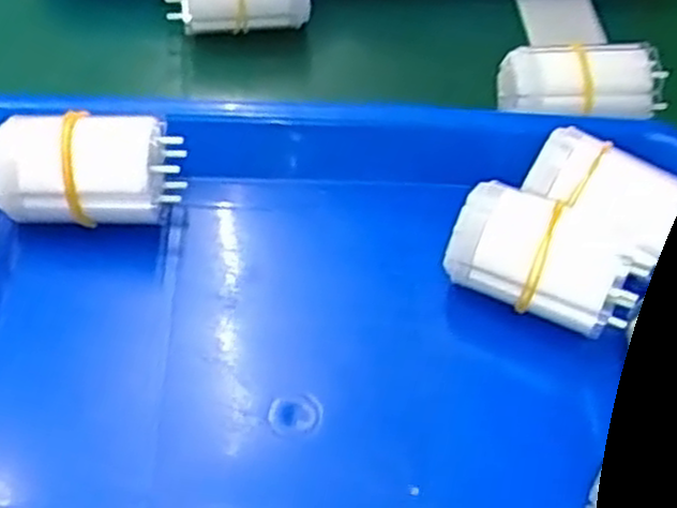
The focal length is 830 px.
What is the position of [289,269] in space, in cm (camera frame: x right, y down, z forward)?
(-1.8, 0.6, 30.8)

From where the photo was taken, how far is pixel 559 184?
0.303 m

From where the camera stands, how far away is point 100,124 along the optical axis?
0.304 meters

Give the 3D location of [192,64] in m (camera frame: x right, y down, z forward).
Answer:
(-0.069, -0.089, 0.389)

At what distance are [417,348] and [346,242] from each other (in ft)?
0.173

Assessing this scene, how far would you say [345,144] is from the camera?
33.2 cm

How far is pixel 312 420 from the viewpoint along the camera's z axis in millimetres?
273

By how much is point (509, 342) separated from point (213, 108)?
14.4 centimetres

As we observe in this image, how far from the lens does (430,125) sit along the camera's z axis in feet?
1.083

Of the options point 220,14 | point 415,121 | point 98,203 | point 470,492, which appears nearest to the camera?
point 470,492

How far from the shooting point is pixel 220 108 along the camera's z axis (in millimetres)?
325

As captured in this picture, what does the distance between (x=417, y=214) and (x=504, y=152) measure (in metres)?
0.043

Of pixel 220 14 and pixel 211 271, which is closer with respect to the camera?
pixel 211 271

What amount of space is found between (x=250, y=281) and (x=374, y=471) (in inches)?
3.29

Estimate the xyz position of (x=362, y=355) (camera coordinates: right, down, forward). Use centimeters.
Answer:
(0.8, 3.5, 29.0)

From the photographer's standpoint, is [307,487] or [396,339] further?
[396,339]

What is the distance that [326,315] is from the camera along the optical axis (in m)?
0.298

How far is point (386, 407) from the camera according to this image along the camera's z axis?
0.280m

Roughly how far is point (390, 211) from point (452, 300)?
0.160 ft

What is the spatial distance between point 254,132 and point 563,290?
134mm

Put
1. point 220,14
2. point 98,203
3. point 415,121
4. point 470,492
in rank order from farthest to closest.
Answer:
point 220,14 > point 415,121 > point 98,203 > point 470,492

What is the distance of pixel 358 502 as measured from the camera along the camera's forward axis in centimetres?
26.0

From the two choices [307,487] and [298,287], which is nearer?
[307,487]
